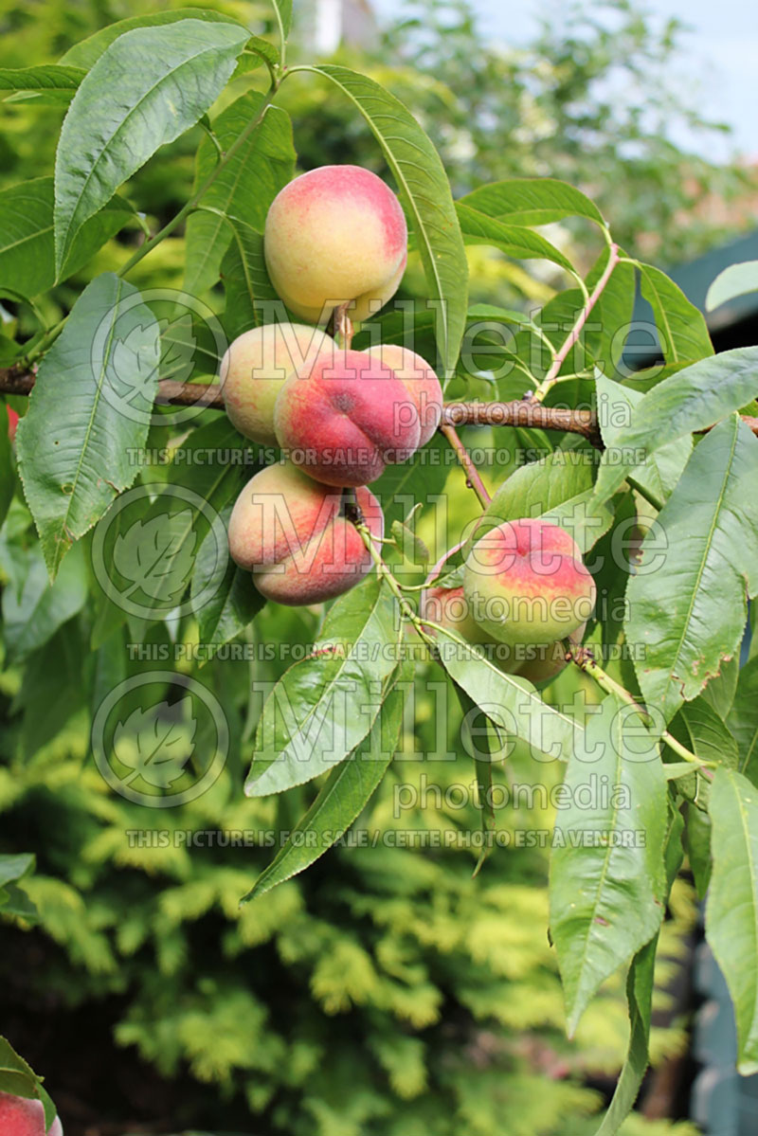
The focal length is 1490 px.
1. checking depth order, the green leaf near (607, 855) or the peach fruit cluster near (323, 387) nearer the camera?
Between the peach fruit cluster near (323, 387) and the green leaf near (607, 855), the nearer to the camera turns out to be the green leaf.
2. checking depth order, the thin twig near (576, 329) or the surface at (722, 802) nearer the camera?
Between the surface at (722, 802) and the thin twig near (576, 329), the nearer to the camera turns out to be the surface at (722, 802).
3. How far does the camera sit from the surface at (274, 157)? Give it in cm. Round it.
The surface at (274, 157) sits 64 centimeters from the camera.
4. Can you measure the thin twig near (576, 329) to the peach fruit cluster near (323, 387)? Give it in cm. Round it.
The segment joining the thin twig near (576, 329) and the peach fruit cluster near (323, 387) has a length of 13 centimeters.
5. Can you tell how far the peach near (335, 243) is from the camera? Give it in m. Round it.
Seen from the camera, the peach near (335, 243) lies at a depth of 0.59 meters.
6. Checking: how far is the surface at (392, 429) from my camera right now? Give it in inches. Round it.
Looking through the camera, the surface at (392, 429) is about 23 inches away.
